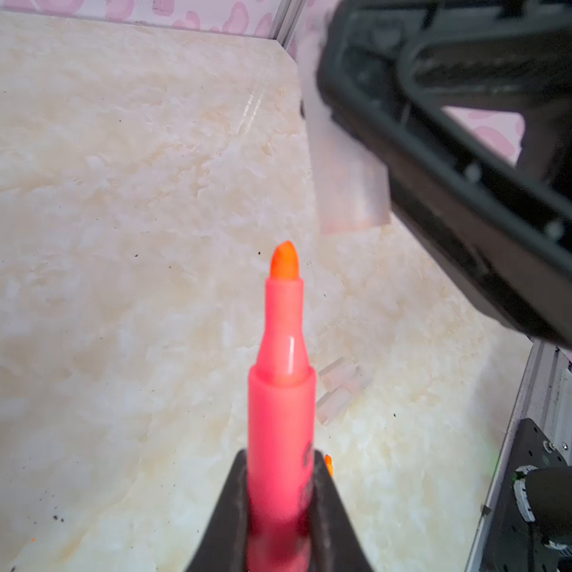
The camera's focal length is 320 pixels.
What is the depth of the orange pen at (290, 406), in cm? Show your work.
Physical span ~ 1.4 cm
Edge pixels: (249, 406), (314, 407)
Span in the image = sqrt((314 - 249)**2 + (407 - 406)**2) = 65 px
Depth = focal length * physical span / span in the image = 320 * 1.4 / 65 = 6.9 cm
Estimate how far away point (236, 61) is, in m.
0.531
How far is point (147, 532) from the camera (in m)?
0.201
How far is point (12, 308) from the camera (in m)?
0.225
